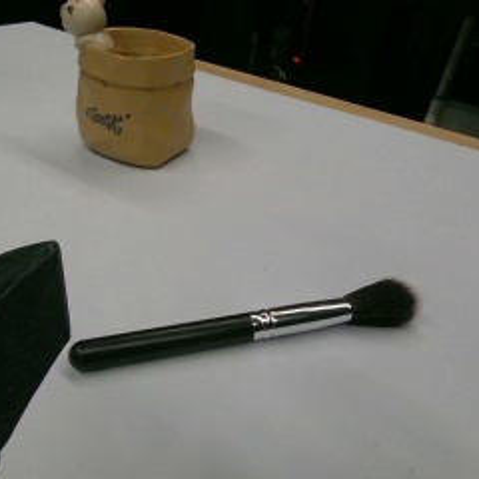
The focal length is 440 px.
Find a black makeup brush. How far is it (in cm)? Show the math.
Position in the image: (378, 304)
Opposite edges: (71, 350), (414, 299)
Size in pixels = sqrt((414 - 71)^2 + (350 - 299)^2) = 347 px
Real size: about 14.7 cm
Distance = focal length * real size / size in pixels = 440 * 14.7 / 347 = 18.6 cm
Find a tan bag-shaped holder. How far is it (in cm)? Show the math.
Position in the image: (134, 80)
Opposite edges: (78, 95), (190, 99)
Size in pixels = sqrt((190 - 78)^2 + (99 - 95)^2) = 112 px
Real size: about 7.5 cm
Distance = focal length * real size / size in pixels = 440 * 7.5 / 112 = 29.5 cm
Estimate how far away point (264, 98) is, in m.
0.452
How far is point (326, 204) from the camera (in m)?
0.290
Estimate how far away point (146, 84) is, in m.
0.272
